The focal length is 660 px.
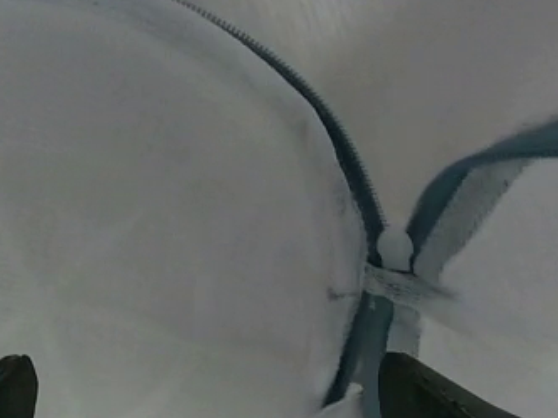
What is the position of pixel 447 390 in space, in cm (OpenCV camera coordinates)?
(3.0, 3.3, 11.9)

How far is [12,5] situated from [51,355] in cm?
8.6

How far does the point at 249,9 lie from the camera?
17.0 cm

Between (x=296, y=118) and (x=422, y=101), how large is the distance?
38 millimetres

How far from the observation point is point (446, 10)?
186 millimetres

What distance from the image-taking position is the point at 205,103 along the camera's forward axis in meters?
0.17

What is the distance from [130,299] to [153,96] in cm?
5.2

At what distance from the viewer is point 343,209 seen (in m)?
0.18

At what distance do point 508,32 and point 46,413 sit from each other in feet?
0.53

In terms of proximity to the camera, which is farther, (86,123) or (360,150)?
(360,150)

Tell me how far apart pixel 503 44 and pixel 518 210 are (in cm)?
4.6

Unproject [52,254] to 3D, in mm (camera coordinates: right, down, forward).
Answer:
(-57, 11, 161)

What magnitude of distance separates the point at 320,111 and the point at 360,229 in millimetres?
33

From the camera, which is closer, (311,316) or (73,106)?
(73,106)

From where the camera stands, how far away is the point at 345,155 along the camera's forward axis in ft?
0.60

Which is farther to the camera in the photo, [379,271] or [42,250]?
[379,271]

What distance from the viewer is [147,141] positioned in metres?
0.16

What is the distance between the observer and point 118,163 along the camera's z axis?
0.532ft

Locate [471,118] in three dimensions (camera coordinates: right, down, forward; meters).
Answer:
(0.053, -0.024, 0.193)

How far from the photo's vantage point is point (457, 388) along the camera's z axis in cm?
12.0

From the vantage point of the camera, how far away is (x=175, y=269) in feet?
0.55
